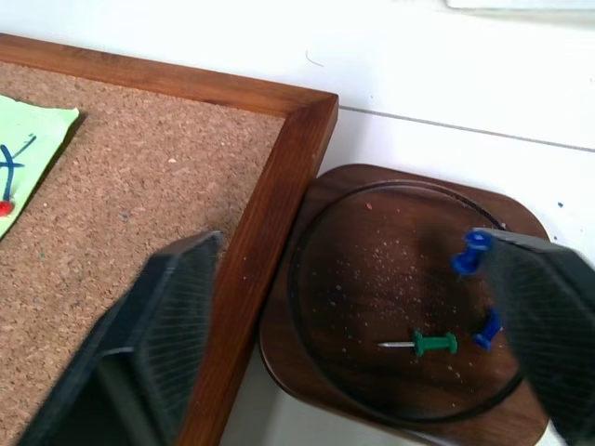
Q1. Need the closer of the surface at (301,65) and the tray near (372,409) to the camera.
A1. The nearer one is the tray near (372,409).

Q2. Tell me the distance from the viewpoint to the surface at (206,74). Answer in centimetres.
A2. 17.6 centimetres, roughly.

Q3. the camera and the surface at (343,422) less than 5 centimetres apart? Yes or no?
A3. No.

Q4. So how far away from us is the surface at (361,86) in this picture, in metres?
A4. About 0.189 metres.

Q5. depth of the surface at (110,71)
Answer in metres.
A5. That's 0.181 metres.

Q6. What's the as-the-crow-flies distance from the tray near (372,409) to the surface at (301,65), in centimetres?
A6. roughly 16.8 centimetres

